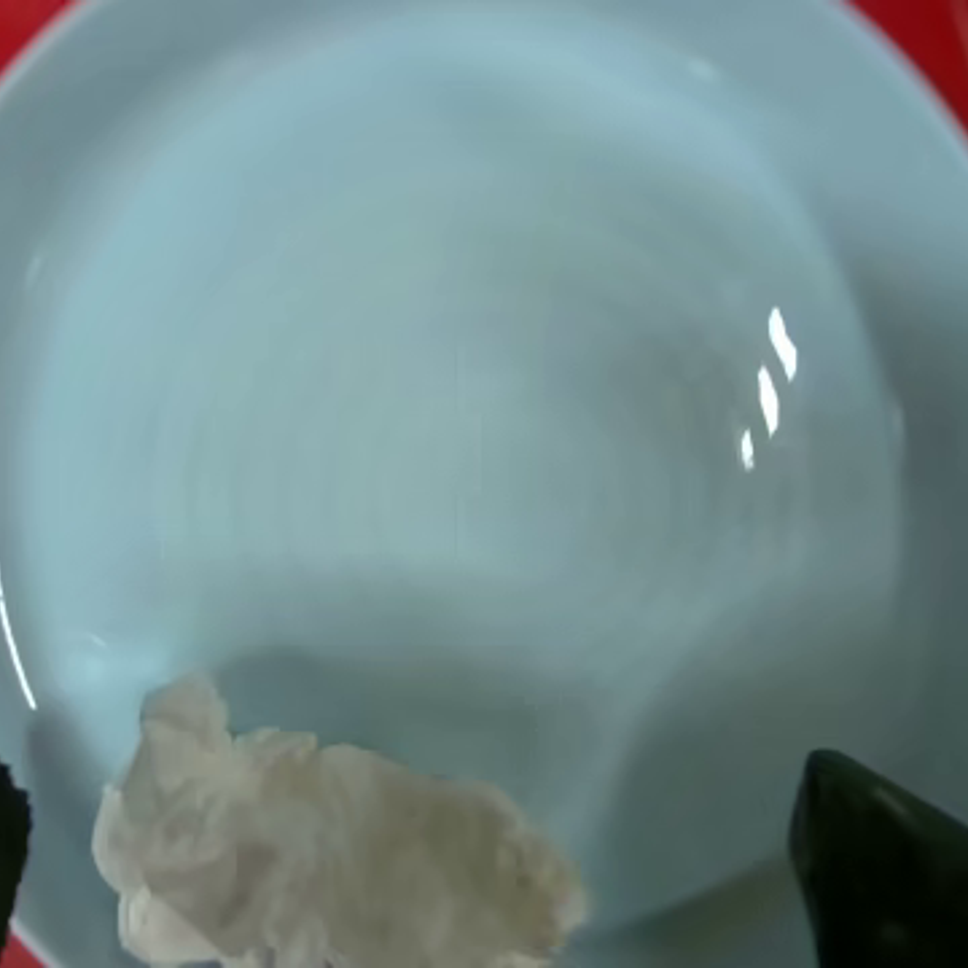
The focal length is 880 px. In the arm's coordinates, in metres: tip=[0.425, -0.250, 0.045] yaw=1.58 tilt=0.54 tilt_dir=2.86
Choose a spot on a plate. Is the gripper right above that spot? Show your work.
Plate: pixel (466, 393)
Going straight down, the gripper lands at: (355, 713)
Offset right in the image ≈ 0.017 m
Offset up in the image ≈ 0.052 m
Image right, in the arm's axes = (cos(yaw), sin(yaw)) = (cos(1.58), sin(1.58)) = (-0.009, 1.000)
Image up, in the arm's axes = (-sin(yaw), cos(yaw)) = (-1.000, -0.009)
Move = offset right × image right + offset up × image up = 0.017 × (-0.009, 1.000) + 0.052 × (-1.000, -0.009) = (-0.052, 0.017) m
New position = tip + move = (0.425, -0.250) + (-0.052, 0.017) = (0.373, -0.233) m
Distance to move = √((-0.052)² + 0.017²) = 0.055 m
Lined up (within 0.02 m)? 0.055 ≥ 0.02, so no
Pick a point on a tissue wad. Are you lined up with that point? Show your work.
Tissue wad: pixel (291, 856)
Going straight down, the gripper lands at: (355, 713)
Offset right in the image ≈ -0.011 m
Offset up in the image ≈ -0.013 m
Image right, in the arm's axes = (cos(yaw), sin(yaw)) = (cos(1.58), sin(1.58)) = (-0.009, 1.000)
Image up, in the arm's axes = (-sin(yaw), cos(yaw)) = (-1.000, -0.009)
Move = offset right × image right + offset up × image up = -0.011 × (-0.009, 1.000) + (-0.013) × (-1.000, -0.009) = (0.013, -0.011) m
New position = tip + move = (0.425, -0.250) + (0.013, -0.011) = (0.438, -0.261) m
Distance to move = √(0.013² + (-0.011)²) = 0.017 m
Lined up (within 0.02 m)? 0.017 < 0.02, so yes
